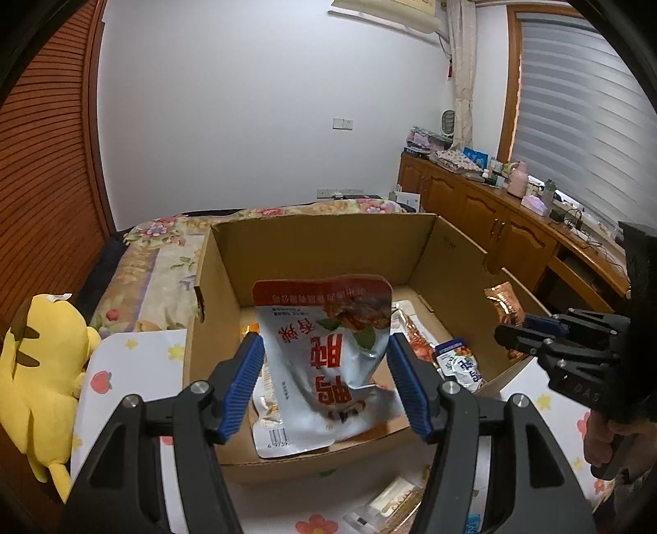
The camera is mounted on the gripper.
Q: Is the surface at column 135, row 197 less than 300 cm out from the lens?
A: Yes
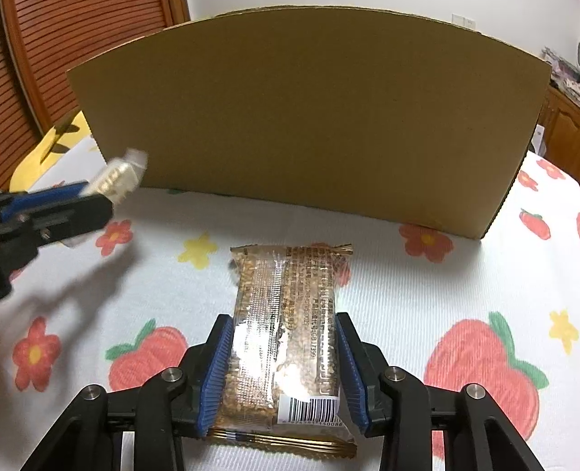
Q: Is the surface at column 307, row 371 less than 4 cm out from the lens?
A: No
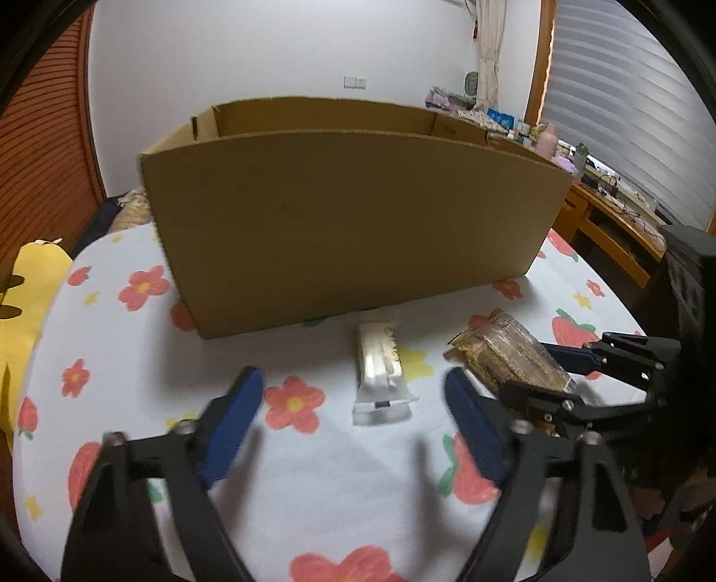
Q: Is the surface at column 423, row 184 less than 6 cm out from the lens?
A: No
